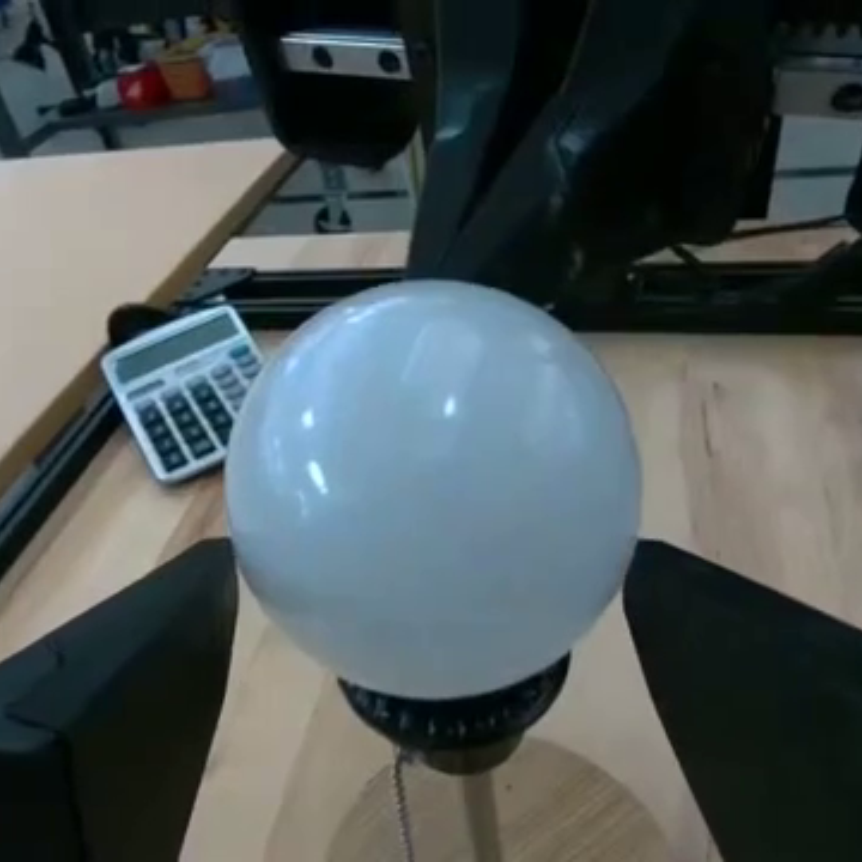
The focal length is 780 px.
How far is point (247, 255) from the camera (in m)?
0.84
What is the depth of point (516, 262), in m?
0.13
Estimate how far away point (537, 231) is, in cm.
13.4
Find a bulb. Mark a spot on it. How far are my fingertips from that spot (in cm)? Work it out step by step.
Where the fingertips would meet: at (435, 573), depth ~ 11.0 cm
Bulb: at (429, 489), depth ~ 9.3 cm
Forward = object depth - fingertip depth = 9.3 - 11.0 = -1.7 cm
Right of the fingertips ~ -0.2 cm
Down from the fingertips ~ -1.3 cm
Total distance = sqrt(forward**2 + right**2 + down**2) = sqrt((-1.7)**2 + (-0.2)**2 + (-1.3)**2) = 2.1 cm
